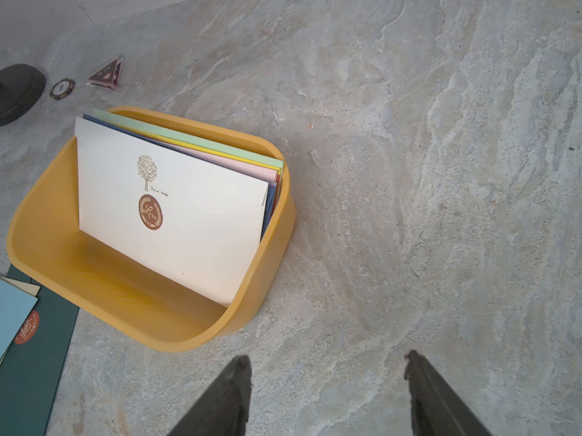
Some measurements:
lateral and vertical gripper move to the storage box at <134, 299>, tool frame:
left: 7.1 inches and down: 3.3 inches
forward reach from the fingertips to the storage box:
4.7 inches
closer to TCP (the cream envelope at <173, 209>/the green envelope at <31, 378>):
the cream envelope
